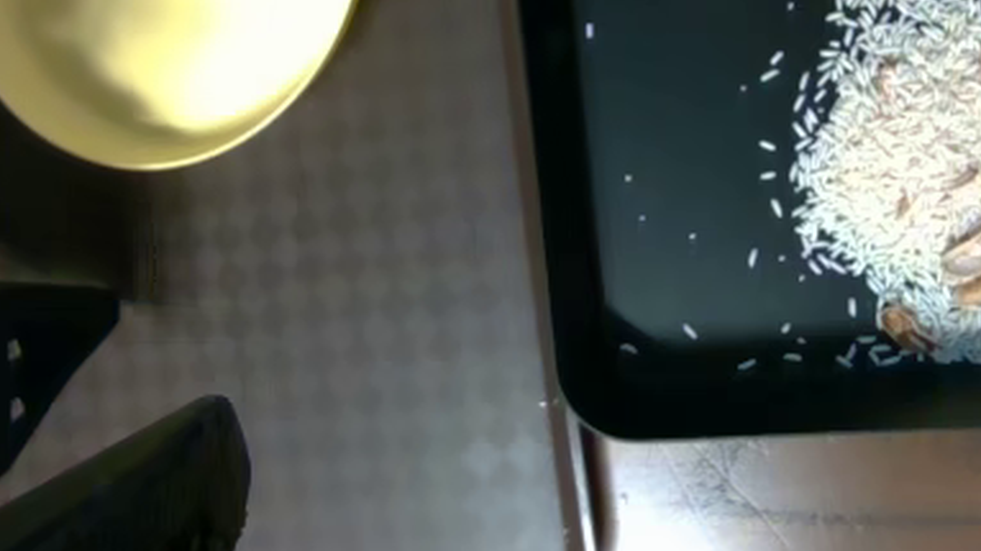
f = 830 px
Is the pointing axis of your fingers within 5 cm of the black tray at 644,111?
Yes
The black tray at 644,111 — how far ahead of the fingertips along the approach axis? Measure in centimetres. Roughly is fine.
~21 cm
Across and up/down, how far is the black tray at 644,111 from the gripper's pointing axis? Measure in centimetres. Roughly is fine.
Right: 1 cm; down: 4 cm
